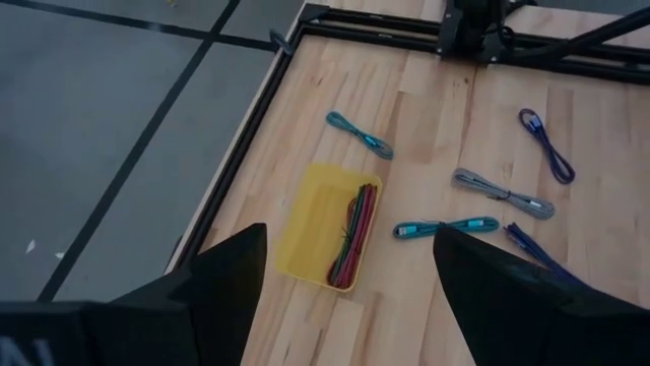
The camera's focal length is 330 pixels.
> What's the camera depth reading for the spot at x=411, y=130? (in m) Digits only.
0.63
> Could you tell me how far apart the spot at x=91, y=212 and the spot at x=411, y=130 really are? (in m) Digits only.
1.68
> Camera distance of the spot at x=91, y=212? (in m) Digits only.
1.62
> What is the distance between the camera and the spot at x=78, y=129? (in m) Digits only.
1.87
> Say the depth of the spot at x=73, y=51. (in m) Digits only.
2.17
